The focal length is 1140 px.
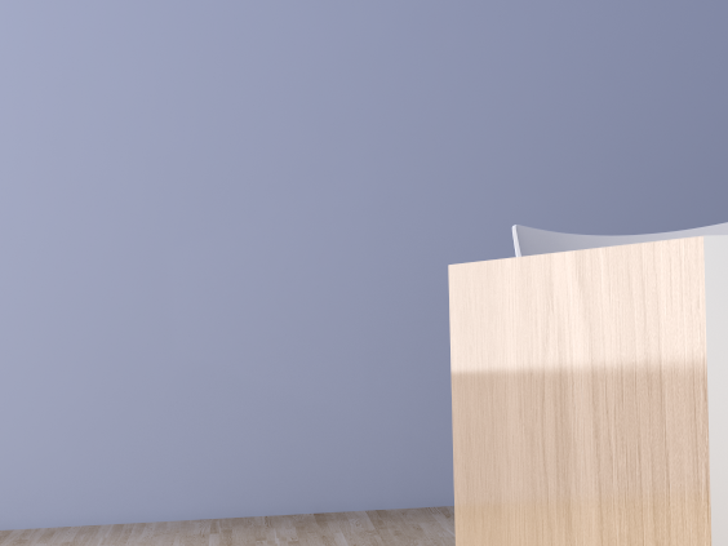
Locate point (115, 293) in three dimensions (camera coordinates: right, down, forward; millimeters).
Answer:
(-737, 62, 3431)

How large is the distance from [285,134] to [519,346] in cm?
223

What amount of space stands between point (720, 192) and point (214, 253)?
5.31ft

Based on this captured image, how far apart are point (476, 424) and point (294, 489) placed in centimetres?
195

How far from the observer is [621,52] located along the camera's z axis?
3.61 m

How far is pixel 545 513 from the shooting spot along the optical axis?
1.26 metres

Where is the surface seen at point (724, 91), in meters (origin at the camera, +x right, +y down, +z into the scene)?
(1.16, -0.59, 3.65)

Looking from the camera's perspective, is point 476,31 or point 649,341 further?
point 476,31

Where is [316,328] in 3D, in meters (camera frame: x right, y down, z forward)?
(-0.14, 0.17, 3.49)

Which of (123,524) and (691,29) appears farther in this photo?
(691,29)

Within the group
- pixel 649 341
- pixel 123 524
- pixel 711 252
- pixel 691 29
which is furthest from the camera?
pixel 691 29

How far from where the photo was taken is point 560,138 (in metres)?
3.59

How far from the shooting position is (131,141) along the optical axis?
344 cm

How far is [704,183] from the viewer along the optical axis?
11.9ft

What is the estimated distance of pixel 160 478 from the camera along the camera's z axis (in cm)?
344

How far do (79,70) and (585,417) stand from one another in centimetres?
265

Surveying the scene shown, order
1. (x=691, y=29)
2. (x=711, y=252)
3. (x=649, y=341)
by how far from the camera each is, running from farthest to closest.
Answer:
1. (x=691, y=29)
2. (x=649, y=341)
3. (x=711, y=252)

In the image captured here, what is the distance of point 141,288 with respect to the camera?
11.3 feet

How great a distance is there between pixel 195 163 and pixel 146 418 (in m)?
0.78

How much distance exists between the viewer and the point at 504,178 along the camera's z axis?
3.57 m

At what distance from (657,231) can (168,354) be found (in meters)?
1.58

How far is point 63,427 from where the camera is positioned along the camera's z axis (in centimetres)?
341
